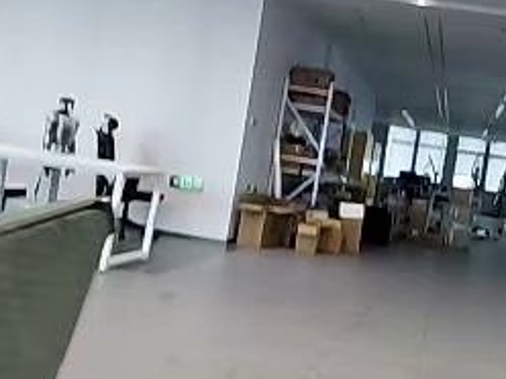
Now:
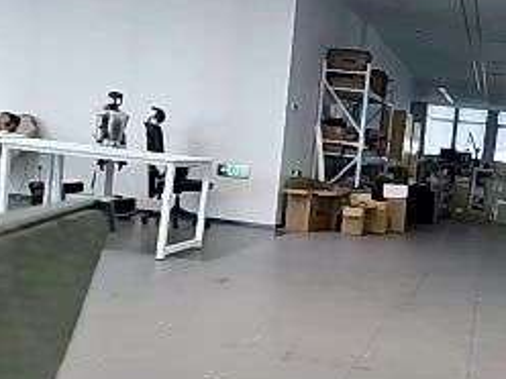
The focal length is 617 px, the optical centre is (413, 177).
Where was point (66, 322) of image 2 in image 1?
on the gripper
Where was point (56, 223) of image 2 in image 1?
on the gripper
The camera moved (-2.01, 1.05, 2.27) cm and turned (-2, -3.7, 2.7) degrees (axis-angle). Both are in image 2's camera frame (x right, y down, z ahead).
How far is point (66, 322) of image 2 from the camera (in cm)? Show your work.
In image 1: it moves with the camera, so can't triangulate
Depth by eye ≈ 8.3 cm
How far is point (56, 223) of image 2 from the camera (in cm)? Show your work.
In image 1: it moves with the camera, so can't triangulate
Depth by eye ≈ 7.7 cm
